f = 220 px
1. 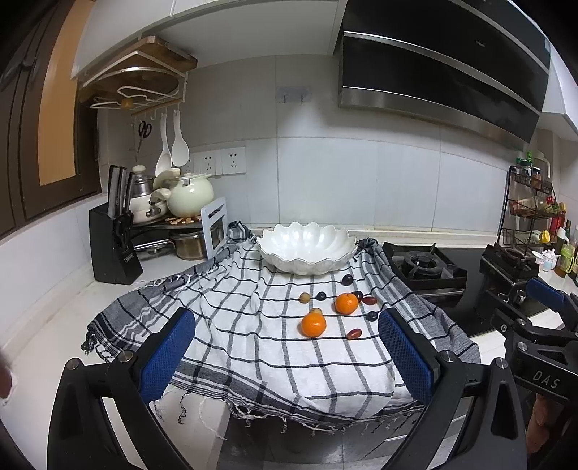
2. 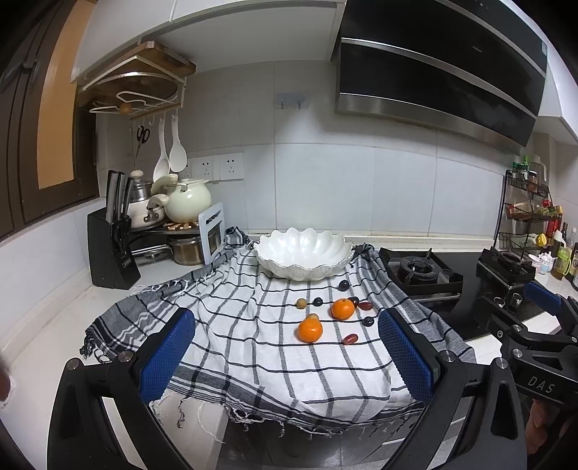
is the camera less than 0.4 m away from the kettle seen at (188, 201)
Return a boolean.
false
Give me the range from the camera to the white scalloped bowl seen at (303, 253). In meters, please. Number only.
0.712
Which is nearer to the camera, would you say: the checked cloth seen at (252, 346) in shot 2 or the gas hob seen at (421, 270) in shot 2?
checked cloth
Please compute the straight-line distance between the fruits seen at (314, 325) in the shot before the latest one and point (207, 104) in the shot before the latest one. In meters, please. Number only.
0.748
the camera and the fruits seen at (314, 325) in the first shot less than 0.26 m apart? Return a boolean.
false
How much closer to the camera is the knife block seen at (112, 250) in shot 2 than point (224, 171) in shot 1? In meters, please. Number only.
0.256
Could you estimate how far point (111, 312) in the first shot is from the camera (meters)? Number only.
0.385
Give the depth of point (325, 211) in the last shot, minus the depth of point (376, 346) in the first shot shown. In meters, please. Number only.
0.412
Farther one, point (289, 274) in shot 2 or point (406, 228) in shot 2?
point (406, 228) in shot 2
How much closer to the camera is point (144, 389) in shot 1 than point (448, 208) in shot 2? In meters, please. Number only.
0.637
